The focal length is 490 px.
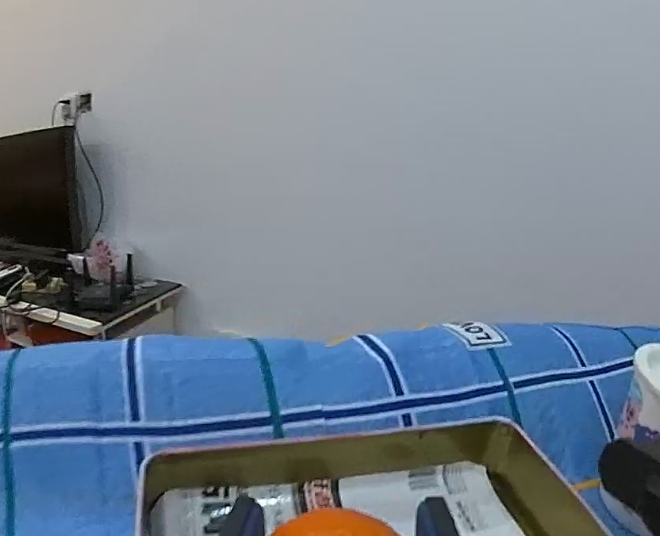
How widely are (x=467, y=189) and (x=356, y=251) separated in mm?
338

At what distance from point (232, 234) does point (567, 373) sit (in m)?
1.211

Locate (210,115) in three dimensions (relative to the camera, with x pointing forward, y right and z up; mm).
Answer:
(1358, -343, 463)

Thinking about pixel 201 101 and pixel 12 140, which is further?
pixel 12 140

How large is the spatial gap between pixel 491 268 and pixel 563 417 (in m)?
0.921

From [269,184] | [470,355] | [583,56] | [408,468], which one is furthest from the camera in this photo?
[269,184]

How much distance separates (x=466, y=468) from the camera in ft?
0.862

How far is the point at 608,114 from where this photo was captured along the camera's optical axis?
3.212 ft

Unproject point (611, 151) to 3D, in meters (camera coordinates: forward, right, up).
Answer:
(0.996, 0.649, 0.316)

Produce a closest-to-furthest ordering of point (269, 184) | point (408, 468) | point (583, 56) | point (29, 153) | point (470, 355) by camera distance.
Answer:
point (408, 468), point (470, 355), point (583, 56), point (269, 184), point (29, 153)

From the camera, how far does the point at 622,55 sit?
929 mm

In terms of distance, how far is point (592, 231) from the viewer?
1.057 metres

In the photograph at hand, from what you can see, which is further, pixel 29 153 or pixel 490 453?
pixel 29 153

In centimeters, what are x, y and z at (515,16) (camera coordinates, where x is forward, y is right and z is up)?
(100.6, 42.6, 63.7)

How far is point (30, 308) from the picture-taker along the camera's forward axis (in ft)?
4.250

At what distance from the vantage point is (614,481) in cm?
12.0

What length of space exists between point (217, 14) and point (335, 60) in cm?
40.6

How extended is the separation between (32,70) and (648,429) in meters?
2.138

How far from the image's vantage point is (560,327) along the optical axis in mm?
360

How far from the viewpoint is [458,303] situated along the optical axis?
4.034 ft

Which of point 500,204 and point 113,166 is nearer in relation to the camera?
point 500,204

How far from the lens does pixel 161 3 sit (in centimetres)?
132.8

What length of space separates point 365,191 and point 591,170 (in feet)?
1.870
